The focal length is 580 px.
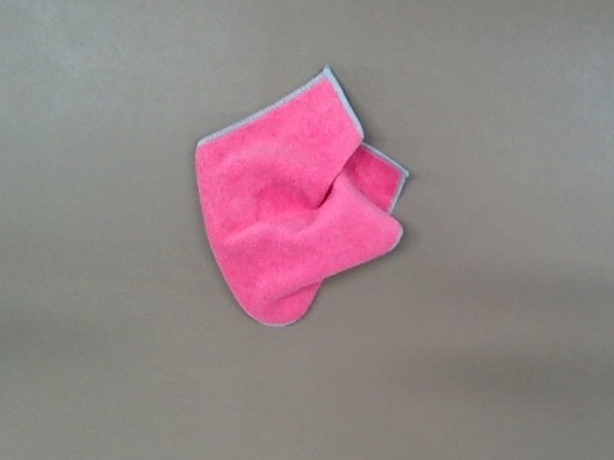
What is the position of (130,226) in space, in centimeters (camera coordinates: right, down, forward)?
(-16.5, -0.2, 56.9)

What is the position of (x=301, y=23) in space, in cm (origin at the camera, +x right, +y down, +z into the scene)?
(-0.3, -18.3, 53.5)

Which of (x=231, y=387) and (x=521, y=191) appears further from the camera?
(x=231, y=387)

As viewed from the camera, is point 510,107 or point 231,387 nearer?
point 510,107

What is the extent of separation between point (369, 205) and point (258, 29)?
185mm

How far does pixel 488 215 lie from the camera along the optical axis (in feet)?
1.80

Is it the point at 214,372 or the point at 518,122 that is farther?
the point at 214,372

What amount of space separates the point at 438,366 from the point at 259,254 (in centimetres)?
21.0

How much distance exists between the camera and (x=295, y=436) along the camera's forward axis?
588 mm

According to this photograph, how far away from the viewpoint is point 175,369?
585 millimetres

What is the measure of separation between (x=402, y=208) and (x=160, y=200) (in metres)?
0.23

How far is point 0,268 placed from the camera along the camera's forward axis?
1.901 ft

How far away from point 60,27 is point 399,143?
1.035 ft

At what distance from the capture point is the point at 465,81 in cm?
53.3

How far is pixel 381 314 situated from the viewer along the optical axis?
567mm

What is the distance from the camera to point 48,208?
570 mm

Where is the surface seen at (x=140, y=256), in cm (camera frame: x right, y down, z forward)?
(-15.7, 2.6, 57.2)

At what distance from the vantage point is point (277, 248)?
1.760 ft

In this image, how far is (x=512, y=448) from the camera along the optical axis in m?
0.58

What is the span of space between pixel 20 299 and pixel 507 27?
524 millimetres
